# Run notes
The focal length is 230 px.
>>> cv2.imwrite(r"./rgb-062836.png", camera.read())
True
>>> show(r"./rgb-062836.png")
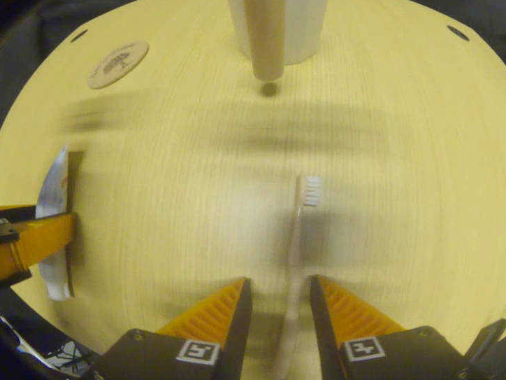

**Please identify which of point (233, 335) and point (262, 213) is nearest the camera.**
point (233, 335)

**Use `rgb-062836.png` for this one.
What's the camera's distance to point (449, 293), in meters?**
0.119

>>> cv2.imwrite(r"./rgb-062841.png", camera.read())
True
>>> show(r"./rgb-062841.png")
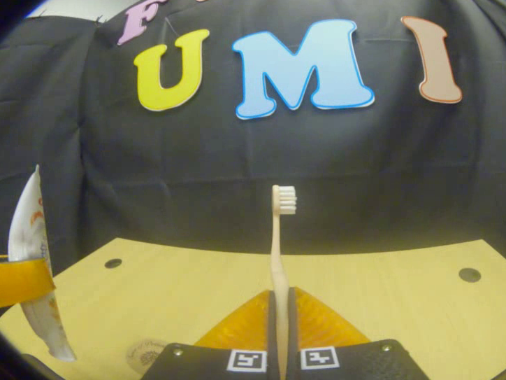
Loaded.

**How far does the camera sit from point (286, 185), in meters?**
0.601

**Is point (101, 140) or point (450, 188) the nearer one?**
point (450, 188)

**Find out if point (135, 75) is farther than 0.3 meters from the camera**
Yes.

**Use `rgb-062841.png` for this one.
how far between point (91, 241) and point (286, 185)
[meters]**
0.870

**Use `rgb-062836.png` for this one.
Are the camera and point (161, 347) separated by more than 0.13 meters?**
No.

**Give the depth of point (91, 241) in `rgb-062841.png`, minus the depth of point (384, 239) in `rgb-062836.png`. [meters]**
0.674

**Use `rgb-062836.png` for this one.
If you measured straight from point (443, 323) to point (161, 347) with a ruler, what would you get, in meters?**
0.216

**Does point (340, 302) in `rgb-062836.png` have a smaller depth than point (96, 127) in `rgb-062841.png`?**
Yes.

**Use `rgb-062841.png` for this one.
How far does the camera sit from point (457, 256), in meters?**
0.338

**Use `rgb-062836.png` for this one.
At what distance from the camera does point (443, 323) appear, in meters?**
0.114

